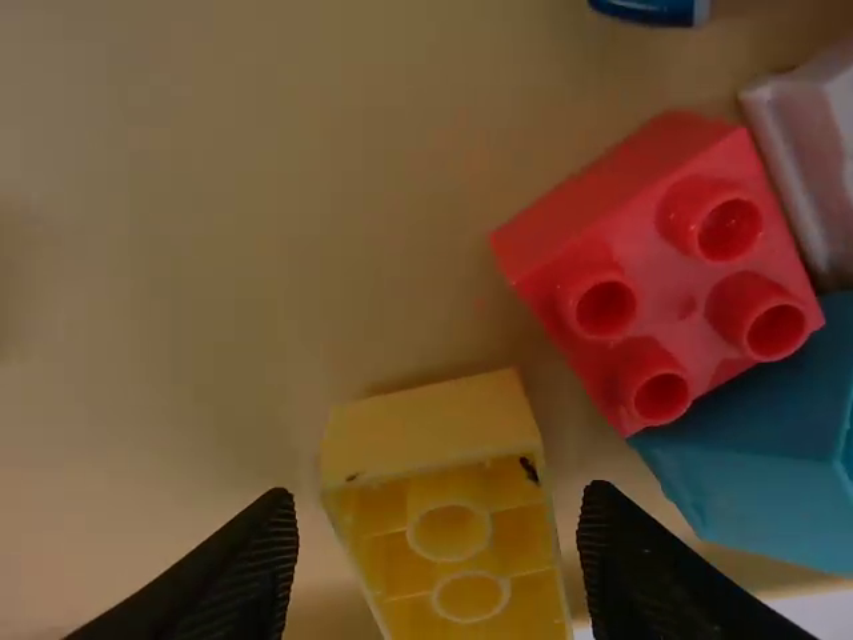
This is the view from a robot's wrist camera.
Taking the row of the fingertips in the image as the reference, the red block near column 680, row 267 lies above it.
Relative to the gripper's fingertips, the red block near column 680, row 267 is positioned 3.0 cm to the right, 5.0 cm up and 0.8 cm back.
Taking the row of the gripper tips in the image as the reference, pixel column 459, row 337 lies above it.
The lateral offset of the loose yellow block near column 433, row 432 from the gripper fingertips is 0.1 cm to the left.
